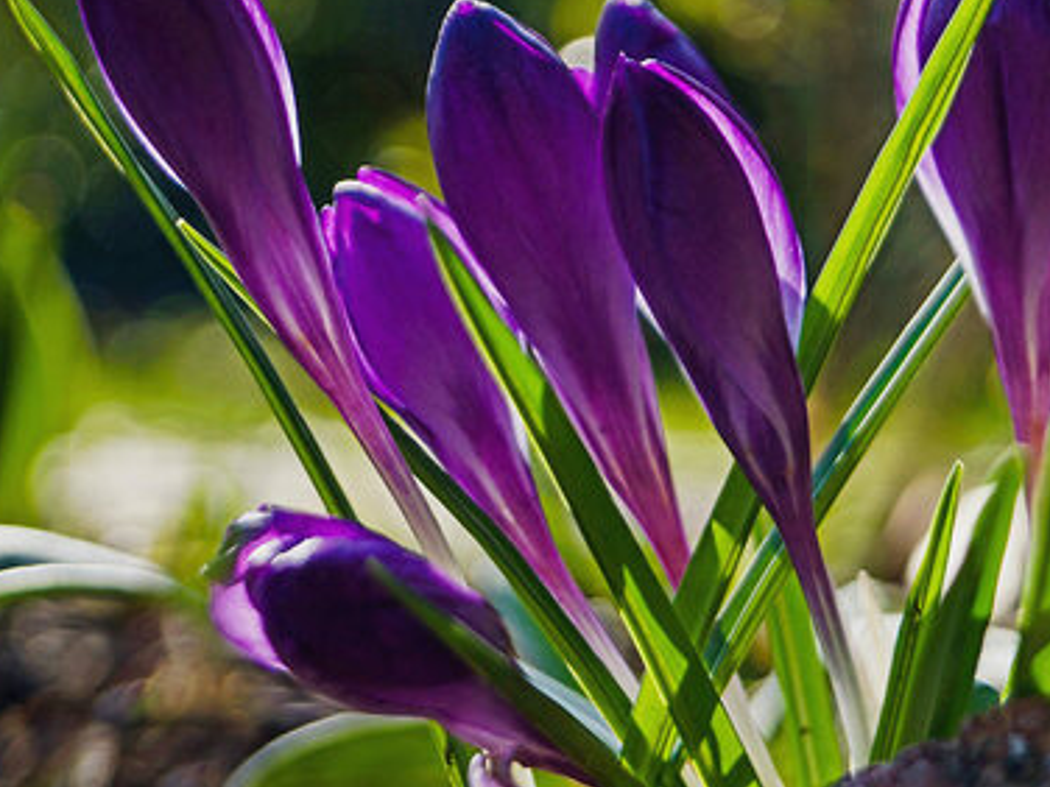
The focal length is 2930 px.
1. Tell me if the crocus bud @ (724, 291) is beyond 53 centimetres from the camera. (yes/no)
No
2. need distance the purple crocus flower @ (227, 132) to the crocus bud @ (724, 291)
The purple crocus flower @ (227, 132) and the crocus bud @ (724, 291) sit about 6 centimetres from each other.
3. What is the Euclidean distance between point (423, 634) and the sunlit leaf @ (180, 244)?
Measured point to point, point (423, 634) and the sunlit leaf @ (180, 244) are 7 centimetres apart.
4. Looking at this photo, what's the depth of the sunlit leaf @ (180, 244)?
Seen from the camera, the sunlit leaf @ (180, 244) lies at a depth of 34 centimetres.
